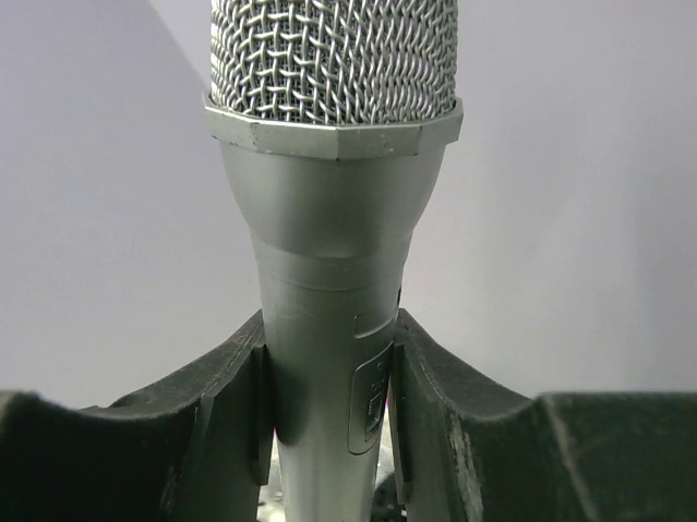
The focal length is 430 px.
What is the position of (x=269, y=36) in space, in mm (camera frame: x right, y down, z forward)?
(-13, -37, 70)

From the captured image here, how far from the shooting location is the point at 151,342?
0.58 metres

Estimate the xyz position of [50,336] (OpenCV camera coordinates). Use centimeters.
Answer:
(-35.5, 9.0, 50.7)

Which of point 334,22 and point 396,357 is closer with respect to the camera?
point 334,22

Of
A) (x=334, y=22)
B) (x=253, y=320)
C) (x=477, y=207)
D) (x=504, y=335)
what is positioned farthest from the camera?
(x=504, y=335)

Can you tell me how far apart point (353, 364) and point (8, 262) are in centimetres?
51.1

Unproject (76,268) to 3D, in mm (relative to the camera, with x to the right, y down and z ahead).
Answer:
(-319, 9, 501)

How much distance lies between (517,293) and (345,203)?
344mm

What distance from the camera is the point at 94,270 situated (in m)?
0.51

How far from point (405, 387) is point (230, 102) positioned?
6.9 centimetres

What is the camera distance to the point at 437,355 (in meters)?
0.10

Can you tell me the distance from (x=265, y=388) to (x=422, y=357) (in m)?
0.04

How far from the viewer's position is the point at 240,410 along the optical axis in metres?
0.09

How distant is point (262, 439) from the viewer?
0.11 m

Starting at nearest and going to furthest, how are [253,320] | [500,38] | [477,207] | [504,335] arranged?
[253,320], [500,38], [477,207], [504,335]

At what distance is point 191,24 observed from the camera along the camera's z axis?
0.46 metres

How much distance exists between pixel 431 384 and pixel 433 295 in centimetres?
42.6

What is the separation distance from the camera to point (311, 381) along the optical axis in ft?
0.35

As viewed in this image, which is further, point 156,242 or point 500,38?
point 156,242

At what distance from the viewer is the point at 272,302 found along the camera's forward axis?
100mm

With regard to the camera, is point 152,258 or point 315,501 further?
point 152,258

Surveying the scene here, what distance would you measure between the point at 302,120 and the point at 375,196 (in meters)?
0.02

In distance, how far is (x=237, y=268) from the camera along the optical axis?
2.062ft
